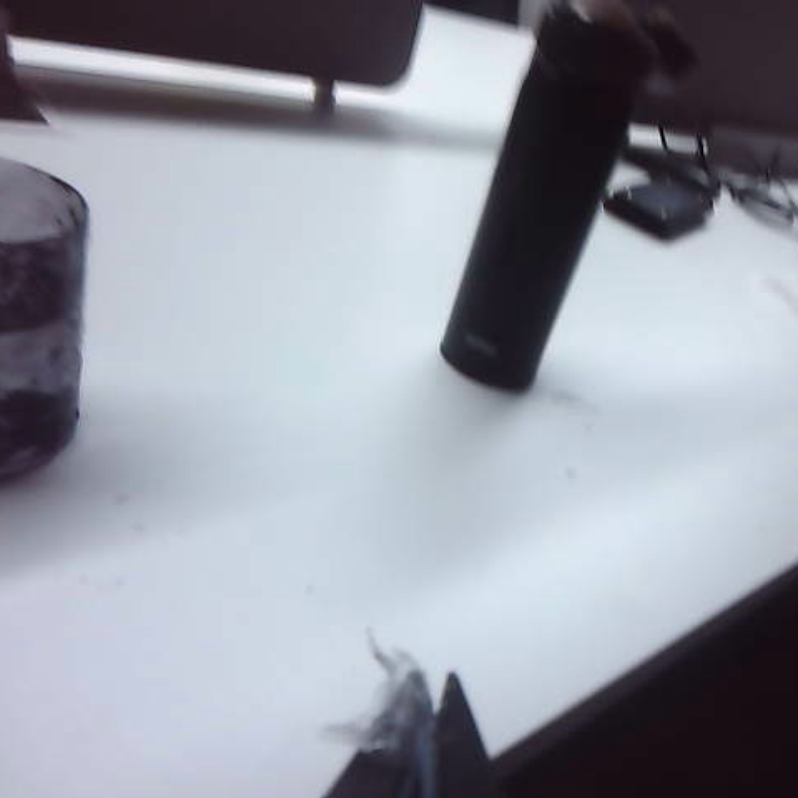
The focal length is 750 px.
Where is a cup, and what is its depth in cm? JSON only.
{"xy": [15, 318], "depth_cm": 25.8}
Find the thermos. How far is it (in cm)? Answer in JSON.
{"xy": [544, 200], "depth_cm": 40.9}
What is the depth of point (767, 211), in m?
1.135
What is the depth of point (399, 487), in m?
0.360
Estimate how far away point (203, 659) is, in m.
0.256
